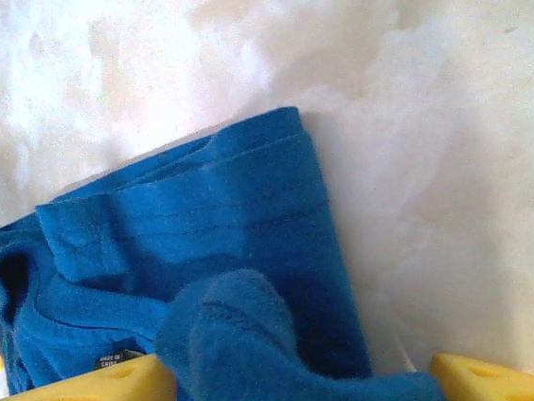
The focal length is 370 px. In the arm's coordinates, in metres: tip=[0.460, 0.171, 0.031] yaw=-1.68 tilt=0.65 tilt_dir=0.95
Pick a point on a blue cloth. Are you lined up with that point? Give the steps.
Blue cloth: pixel (225, 340)
Where the gripper would land if lowered vertically: (302, 372)
Error right in the picture ≈ -0.006 m
Error up in the picture ≈ 0.015 m
Picture right, in the arm's axes = (cos(yaw), sin(yaw)) = (cos(-1.68), sin(-1.68)) = (-0.109, -0.994)
Picture up, in the arm's axes = (-sin(yaw), cos(yaw)) = (0.994, -0.109)
Move = error right × picture right + error up × picture up = -0.006 × (-0.109, -0.994) + 0.015 × (0.994, -0.109) = (0.016, 0.004) m
Target = tip + move = (0.460, 0.171) + (0.016, 0.004) = (0.476, 0.175) m
Length of the move = √(0.016² + 0.004²) = 0.016 m
Lined up (within 0.02 m)? 0.016 < 0.02, so yes
